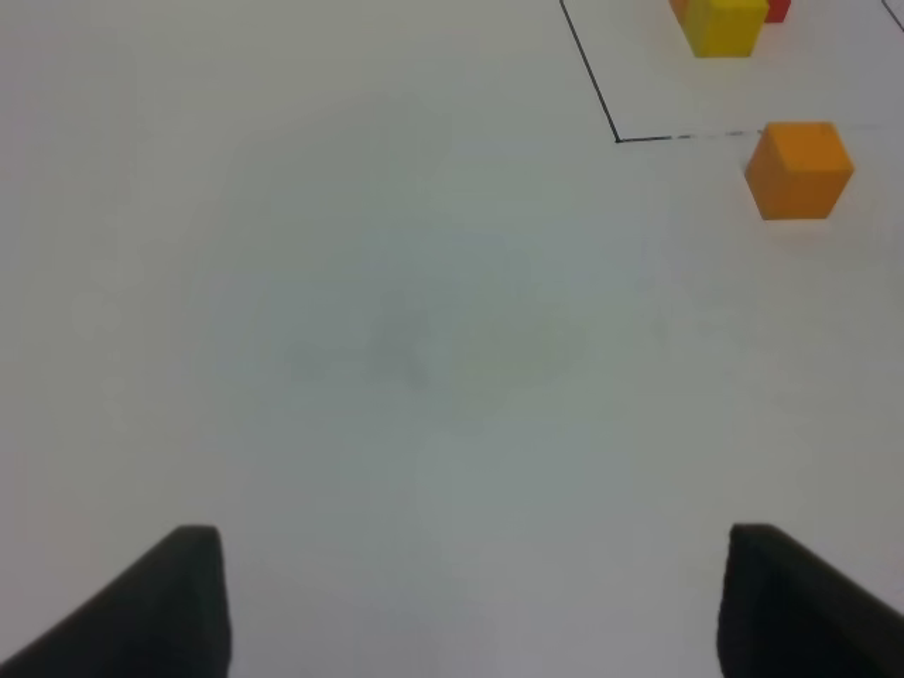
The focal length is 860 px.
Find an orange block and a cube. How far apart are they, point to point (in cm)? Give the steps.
Orange block: pixel (801, 168), depth ≈ 47.7 cm
Cube: pixel (721, 27), depth ≈ 58.4 cm
Difference in the image plane ≈ 11.6 cm
Depth difference = 58.4 − 47.7 = 10.7 cm
Distance = √(difference in the image plane² + depth difference²) = √(11.6² + 10.7²) = 15.8 cm
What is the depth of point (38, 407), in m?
0.41
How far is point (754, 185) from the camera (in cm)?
51.6
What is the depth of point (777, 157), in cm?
48.8
